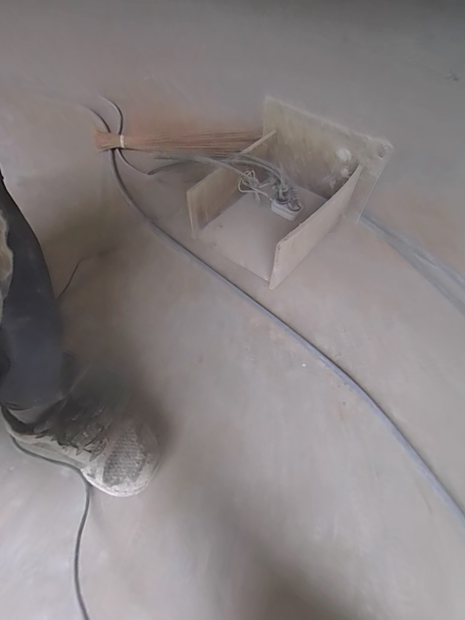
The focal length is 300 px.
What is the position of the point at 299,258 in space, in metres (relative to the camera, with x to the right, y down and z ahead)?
(0.155, -0.120, 0.701)

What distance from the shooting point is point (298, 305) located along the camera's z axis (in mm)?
687

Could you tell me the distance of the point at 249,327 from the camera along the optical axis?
25.30 inches

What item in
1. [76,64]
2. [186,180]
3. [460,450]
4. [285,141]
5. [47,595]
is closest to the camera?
[47,595]

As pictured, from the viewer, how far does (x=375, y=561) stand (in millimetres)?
439

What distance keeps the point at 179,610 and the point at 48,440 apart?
282mm

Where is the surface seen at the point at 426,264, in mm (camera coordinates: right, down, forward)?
(473, -111, 740)

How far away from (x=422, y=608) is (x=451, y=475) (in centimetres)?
19.6

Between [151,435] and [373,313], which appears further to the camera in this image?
[373,313]

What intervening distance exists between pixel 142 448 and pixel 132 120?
5.186ft

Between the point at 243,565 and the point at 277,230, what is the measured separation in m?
0.672

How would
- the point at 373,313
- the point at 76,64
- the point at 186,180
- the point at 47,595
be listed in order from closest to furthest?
the point at 47,595 < the point at 373,313 < the point at 186,180 < the point at 76,64

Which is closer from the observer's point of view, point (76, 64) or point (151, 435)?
point (151, 435)

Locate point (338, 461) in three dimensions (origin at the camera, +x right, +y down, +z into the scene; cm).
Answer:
(17.6, 25.0, 51.0)

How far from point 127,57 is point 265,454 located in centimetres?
182.9

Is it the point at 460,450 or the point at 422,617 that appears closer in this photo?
the point at 422,617

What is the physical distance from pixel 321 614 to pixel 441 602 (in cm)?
16.1

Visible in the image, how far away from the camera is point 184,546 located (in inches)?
17.15

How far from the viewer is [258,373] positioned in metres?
0.593

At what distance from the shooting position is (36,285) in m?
0.312

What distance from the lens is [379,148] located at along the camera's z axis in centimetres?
64.3

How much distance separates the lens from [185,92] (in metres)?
1.272

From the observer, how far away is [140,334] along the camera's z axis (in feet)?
2.103
